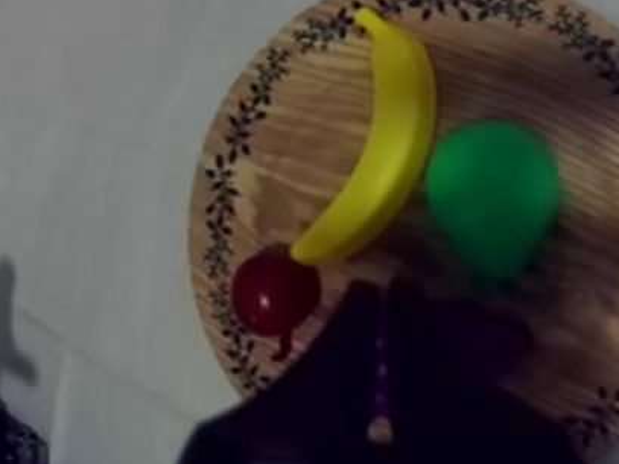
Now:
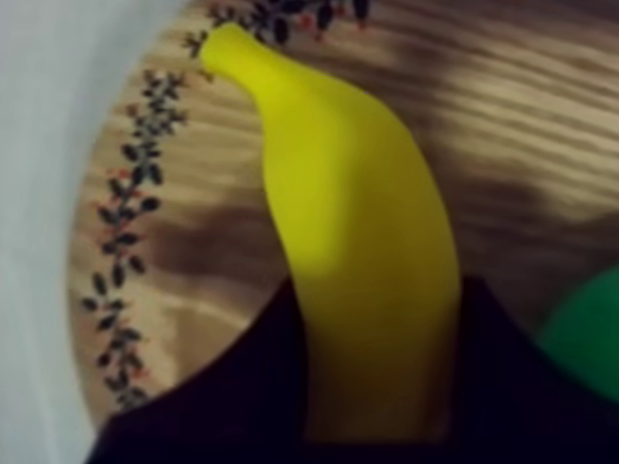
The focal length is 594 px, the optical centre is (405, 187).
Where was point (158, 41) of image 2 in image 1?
[279, 33]
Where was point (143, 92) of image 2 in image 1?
[268, 57]
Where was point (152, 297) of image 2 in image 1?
[251, 168]
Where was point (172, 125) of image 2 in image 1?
[280, 75]
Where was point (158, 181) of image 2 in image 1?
[268, 103]
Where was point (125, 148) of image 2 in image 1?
[252, 85]
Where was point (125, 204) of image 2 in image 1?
[246, 115]
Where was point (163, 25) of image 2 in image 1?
[283, 24]
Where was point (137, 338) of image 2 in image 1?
[235, 194]
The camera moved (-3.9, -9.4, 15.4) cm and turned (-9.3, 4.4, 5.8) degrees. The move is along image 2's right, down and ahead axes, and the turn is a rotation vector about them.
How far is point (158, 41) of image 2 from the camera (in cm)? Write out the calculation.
Same point in image 1: (279, 33)
Lens distortion: too large to triangulate
Estimated depth: about 16.7 cm
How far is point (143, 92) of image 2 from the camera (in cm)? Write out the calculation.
Same point in image 1: (268, 57)
Lens distortion: too large to triangulate
Estimated depth: about 17.1 cm
